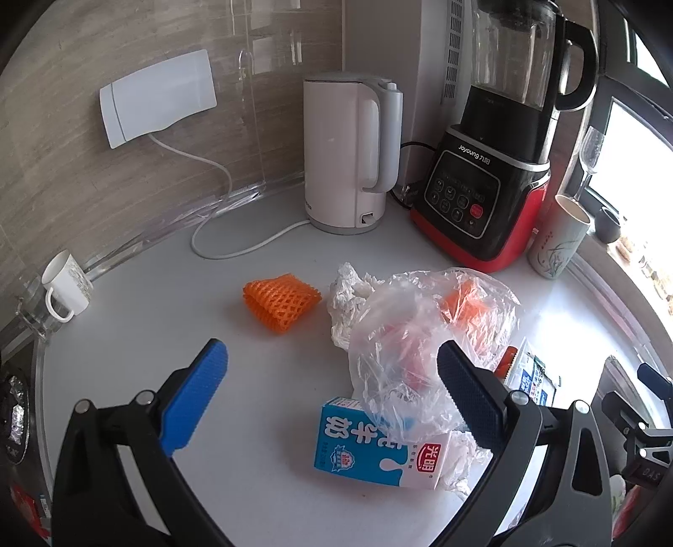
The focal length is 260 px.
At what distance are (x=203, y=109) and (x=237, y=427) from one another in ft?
1.432

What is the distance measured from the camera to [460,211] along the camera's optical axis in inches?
13.45

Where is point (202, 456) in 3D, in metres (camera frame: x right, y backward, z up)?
(-0.137, -0.198, -0.192)

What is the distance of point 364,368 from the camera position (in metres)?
0.188

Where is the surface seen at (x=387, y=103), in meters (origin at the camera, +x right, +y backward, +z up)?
(0.061, -0.239, 0.191)

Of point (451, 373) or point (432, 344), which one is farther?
point (432, 344)

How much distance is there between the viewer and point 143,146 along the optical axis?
12.37 inches

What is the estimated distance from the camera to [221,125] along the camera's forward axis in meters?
0.381

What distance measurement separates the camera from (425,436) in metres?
0.141

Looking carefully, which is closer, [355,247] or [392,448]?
[392,448]

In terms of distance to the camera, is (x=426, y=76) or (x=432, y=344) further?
(x=426, y=76)

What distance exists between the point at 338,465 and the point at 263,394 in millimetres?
119

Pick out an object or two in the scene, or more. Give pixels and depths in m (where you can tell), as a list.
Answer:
- pale countertop (139, 320): 0.310 m
- beige tiled wall (63, 105)

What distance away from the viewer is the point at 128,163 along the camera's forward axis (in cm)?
31.3

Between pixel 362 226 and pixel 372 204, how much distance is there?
40 mm

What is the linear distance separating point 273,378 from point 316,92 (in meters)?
0.362

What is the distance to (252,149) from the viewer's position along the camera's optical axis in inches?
17.77

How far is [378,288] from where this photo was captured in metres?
0.243
